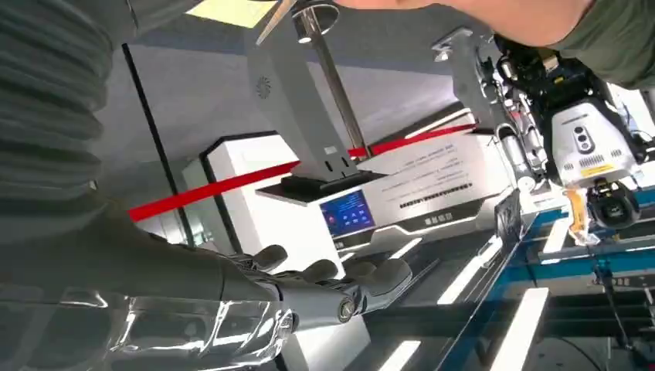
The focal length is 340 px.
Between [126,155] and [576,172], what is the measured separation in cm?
317.2

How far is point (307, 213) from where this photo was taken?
12.095ft

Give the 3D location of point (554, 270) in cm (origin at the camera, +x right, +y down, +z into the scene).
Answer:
(258.0, 93.9, 376.6)

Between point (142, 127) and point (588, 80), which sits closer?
point (588, 80)

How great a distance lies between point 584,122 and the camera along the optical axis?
1471 mm

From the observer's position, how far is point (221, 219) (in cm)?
368.2

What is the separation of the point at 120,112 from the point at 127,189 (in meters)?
1.681

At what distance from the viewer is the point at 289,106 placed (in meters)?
1.316

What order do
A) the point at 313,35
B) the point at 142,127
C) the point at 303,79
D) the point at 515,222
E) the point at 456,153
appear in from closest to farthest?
the point at 303,79, the point at 313,35, the point at 142,127, the point at 515,222, the point at 456,153

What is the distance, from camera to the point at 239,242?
354.7cm

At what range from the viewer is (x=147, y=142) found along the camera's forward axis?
275.5cm

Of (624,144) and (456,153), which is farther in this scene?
(456,153)

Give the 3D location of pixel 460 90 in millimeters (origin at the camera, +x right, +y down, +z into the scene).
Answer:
(1195, -880, 3001)

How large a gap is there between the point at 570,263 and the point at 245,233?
3.525 meters

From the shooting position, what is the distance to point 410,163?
21.752 feet

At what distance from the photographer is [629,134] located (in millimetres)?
1427

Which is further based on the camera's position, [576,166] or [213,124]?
[213,124]

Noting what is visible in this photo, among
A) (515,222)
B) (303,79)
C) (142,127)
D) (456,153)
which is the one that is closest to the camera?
(303,79)

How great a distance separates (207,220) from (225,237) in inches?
13.12

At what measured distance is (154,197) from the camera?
148.11 inches

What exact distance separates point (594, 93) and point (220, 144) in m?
3.005

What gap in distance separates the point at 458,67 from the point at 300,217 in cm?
211.2

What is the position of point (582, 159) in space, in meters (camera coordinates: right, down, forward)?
(1.150, -0.130, 1.495)
